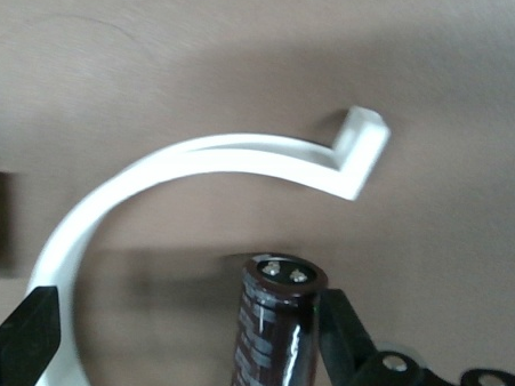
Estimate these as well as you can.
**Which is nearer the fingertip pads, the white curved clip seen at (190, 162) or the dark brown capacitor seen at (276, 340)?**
The dark brown capacitor

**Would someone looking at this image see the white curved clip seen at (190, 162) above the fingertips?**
Yes

